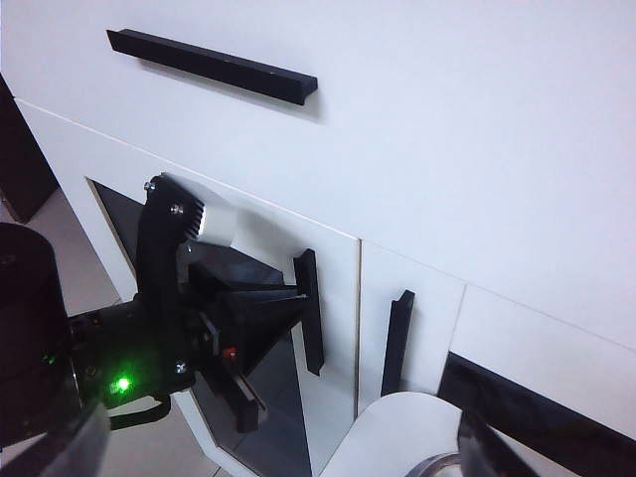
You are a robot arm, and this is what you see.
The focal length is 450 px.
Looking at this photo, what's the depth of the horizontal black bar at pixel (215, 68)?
around 24.3 cm

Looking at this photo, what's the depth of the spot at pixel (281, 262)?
around 35.1 cm

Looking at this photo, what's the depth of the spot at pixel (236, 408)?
around 24.5 cm

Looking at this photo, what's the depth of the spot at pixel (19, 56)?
around 38.9 cm

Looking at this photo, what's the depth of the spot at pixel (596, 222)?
around 19.0 cm

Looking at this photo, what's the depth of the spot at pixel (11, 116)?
around 144.5 cm

